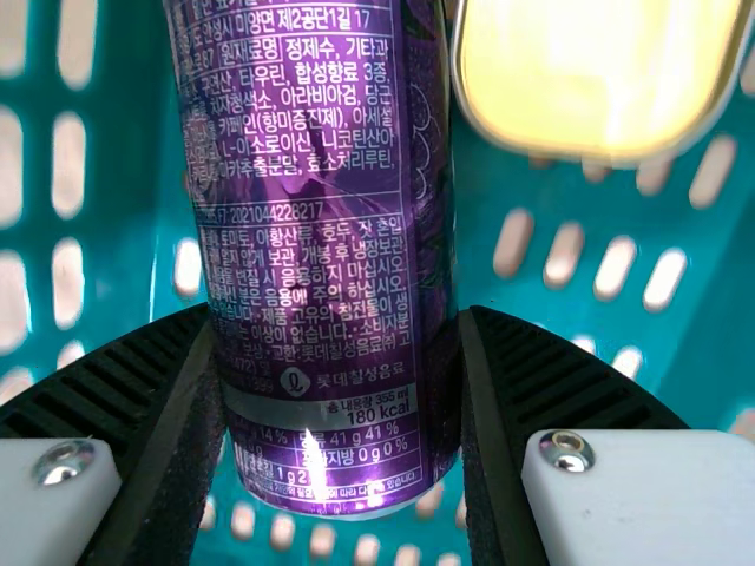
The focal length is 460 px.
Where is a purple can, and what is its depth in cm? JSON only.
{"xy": [313, 103], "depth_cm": 8.2}
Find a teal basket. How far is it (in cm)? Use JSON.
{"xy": [632, 264], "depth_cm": 15.4}
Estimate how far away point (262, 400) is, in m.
0.10
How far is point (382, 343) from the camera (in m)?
0.09
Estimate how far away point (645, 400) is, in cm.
8.2
